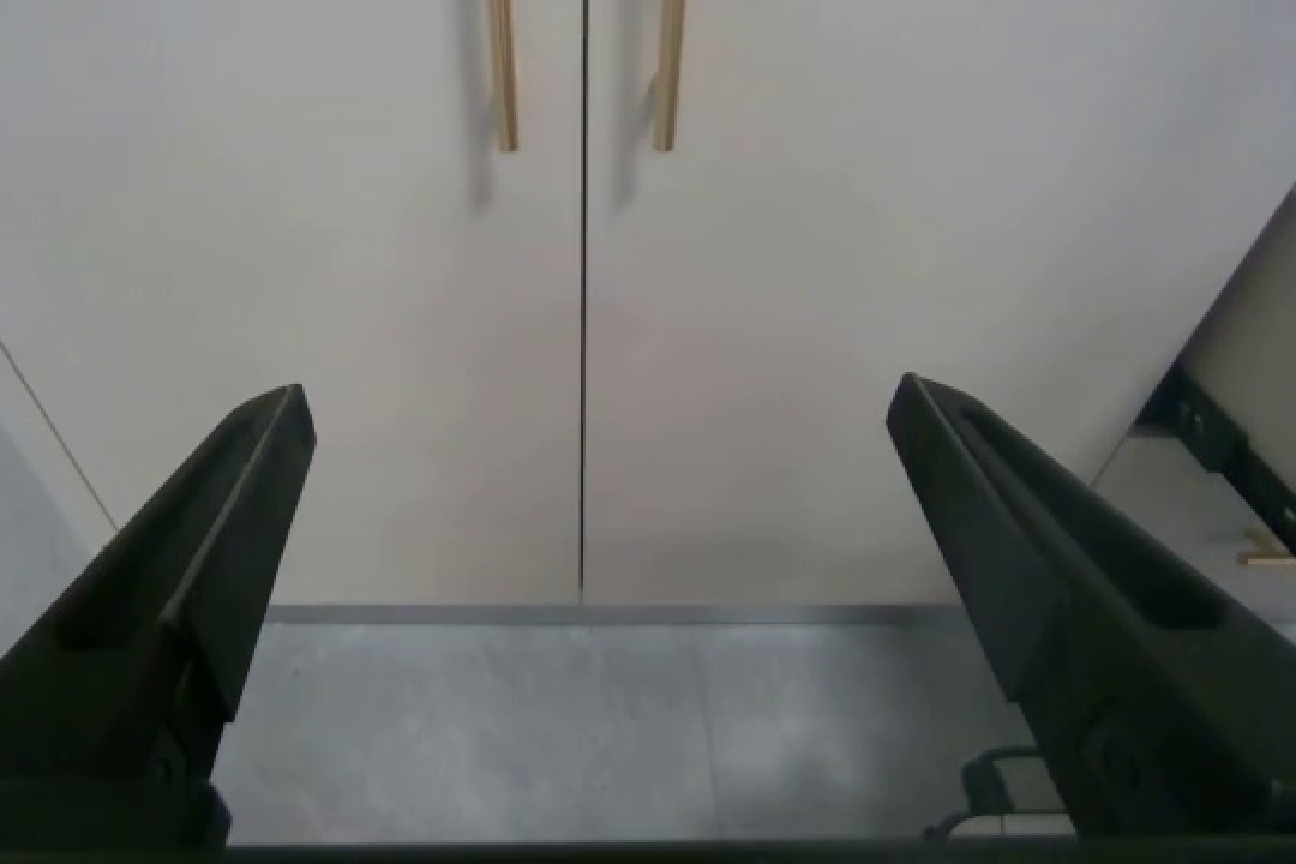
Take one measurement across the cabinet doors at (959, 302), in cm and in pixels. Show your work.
Real span ≈ 36.3 cm
Endpoints: (589, 302), (1210, 302)
Span in pixels = 1210 - 589 = 621 px
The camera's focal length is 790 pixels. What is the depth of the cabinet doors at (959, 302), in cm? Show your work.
Distance = focal length · real span / span in pixels = 790 · 36.3 / 621 = 46.2 cm
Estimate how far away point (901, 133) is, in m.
0.375
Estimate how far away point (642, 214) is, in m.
0.405
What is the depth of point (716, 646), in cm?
79.1
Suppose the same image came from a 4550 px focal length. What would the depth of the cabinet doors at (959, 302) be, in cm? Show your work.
Distance = focal length · real span / span in pixels = 4550 · 36.3 / 621 = 266.0 cm
